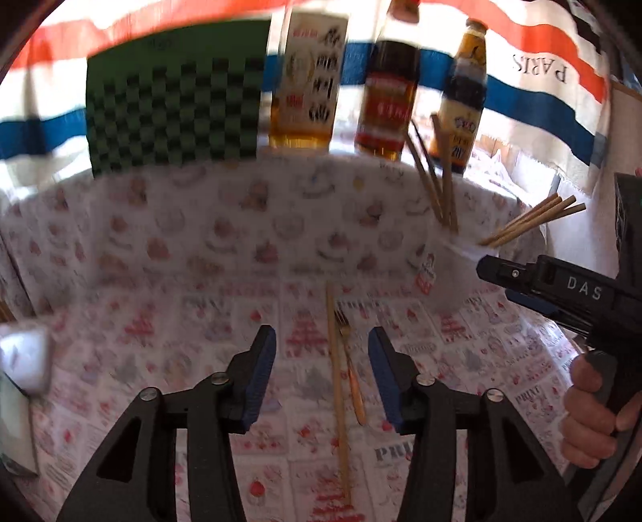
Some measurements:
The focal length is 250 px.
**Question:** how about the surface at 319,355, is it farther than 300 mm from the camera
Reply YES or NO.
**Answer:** NO

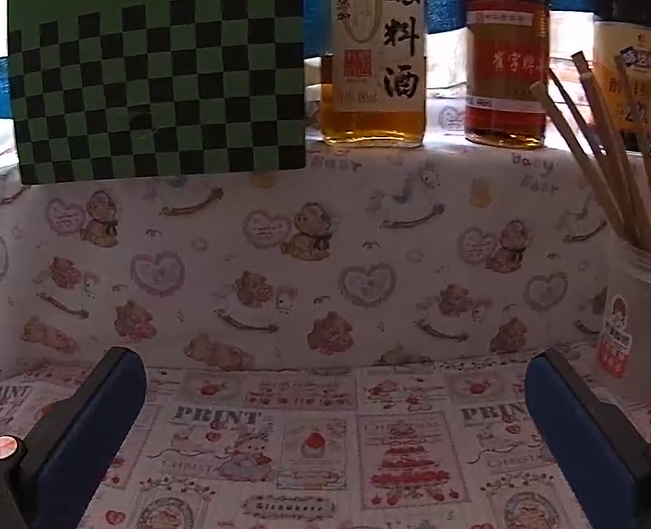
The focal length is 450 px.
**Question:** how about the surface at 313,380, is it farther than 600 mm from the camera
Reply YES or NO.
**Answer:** NO

